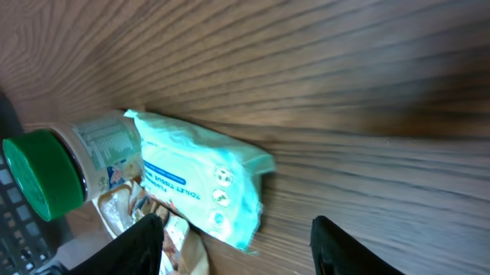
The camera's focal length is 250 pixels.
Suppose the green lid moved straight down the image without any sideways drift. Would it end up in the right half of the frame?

No.

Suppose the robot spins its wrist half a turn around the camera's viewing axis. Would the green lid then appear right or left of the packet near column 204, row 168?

Right.

